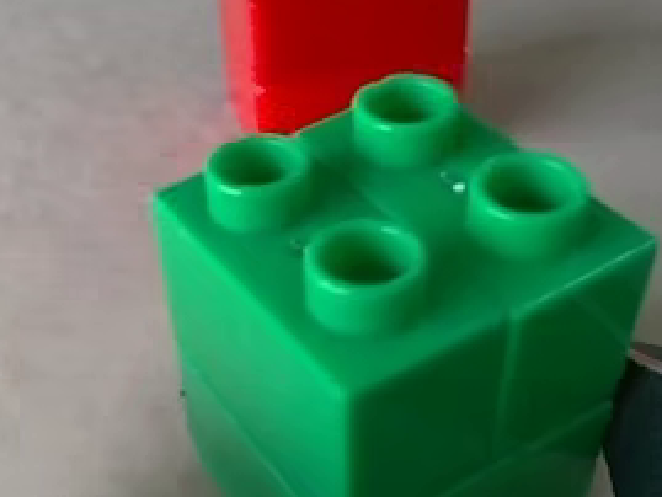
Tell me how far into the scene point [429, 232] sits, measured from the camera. Estimated at 3.5 in.
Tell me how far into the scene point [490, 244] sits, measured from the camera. Estimated at 3.4 in.
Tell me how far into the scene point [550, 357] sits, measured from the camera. Estimated at 3.4 in.
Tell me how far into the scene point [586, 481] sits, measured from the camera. Estimated at 4.1 in.
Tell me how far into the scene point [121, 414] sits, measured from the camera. Estimated at 4.7 in.
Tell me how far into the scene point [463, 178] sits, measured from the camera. Estimated at 3.8 in.
